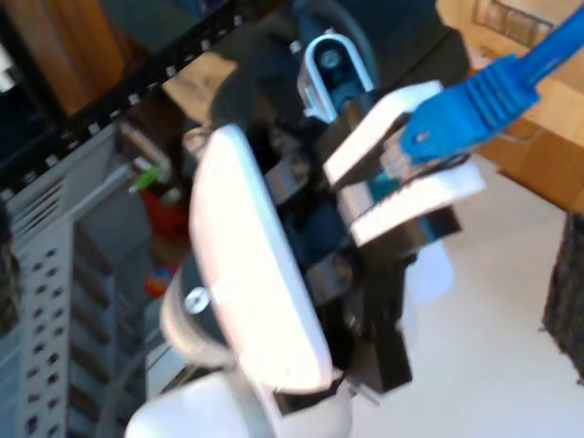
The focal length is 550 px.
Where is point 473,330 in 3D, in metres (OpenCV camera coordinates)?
(0.417, 0.272, 1.336)

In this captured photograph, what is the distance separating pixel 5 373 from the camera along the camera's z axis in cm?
234.8

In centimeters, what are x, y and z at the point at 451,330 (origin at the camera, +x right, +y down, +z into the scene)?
(36.3, 27.1, 133.0)

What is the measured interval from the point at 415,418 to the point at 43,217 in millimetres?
2149

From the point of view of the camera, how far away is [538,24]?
0.499 metres

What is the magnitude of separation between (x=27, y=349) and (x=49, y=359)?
4.83 inches

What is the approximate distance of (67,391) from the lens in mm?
2299

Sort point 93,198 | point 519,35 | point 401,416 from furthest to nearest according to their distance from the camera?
point 93,198 → point 401,416 → point 519,35

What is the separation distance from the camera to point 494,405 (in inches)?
48.62

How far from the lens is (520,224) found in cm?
156.9

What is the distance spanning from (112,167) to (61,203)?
1.031 feet

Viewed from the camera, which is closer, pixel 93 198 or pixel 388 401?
pixel 388 401

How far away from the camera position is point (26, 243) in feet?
8.693

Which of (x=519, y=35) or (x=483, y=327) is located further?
(x=483, y=327)

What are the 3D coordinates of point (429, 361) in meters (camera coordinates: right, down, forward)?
(0.300, 0.332, 1.282)

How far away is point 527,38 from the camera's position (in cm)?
51.7

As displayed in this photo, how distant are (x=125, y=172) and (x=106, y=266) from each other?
0.550 metres

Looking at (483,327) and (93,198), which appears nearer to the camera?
(483,327)

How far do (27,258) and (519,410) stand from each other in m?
2.242

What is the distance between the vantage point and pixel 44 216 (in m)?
2.704

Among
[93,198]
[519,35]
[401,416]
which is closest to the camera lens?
[519,35]

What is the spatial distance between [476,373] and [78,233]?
2.094m

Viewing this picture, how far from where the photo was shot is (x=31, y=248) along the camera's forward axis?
2637 millimetres
